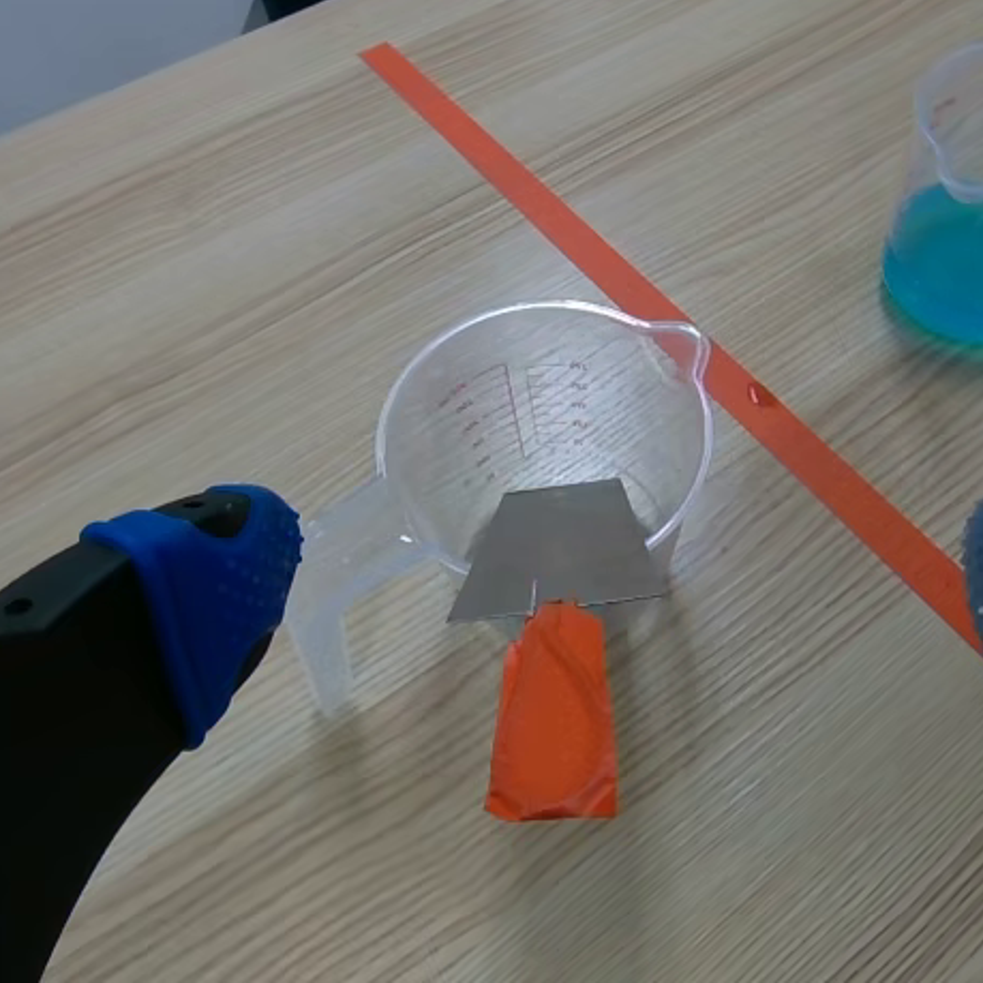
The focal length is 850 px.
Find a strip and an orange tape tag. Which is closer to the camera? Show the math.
Strip: pixel (894, 538), depth ≈ 30.8 cm
Orange tape tag: pixel (555, 724), depth ≈ 12.9 cm
Depths: 12.9 < 30.8
Closer: orange tape tag
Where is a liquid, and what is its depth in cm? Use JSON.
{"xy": [979, 275], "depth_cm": 31.5}
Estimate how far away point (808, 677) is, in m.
0.283
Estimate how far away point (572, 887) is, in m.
0.254
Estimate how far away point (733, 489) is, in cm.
32.2
